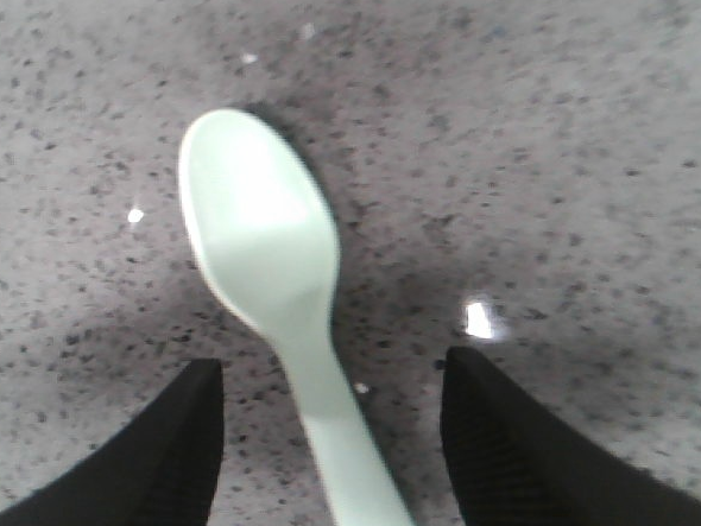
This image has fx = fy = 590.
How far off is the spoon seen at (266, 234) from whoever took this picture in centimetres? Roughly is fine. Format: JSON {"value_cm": 13}
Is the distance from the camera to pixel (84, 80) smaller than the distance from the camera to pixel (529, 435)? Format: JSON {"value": false}
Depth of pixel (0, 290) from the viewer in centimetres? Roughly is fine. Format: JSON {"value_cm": 15}
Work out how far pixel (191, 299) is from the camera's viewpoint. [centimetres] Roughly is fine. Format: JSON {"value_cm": 15}
